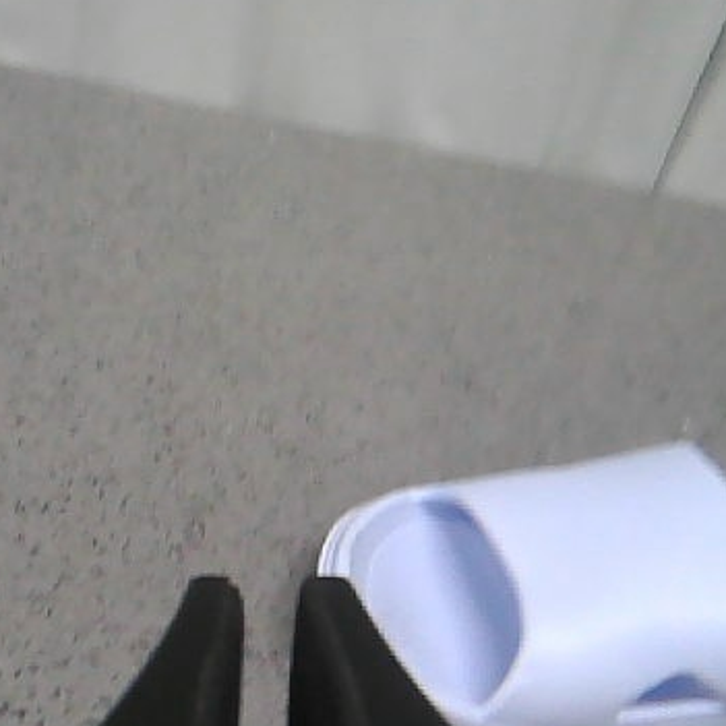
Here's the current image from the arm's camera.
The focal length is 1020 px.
How far does the camera sit from the slipper located at 619,617? -> Approximately 11 in.
For alignment with the slipper located at 619,617, would you move the gripper left or right? -> Looks like right.
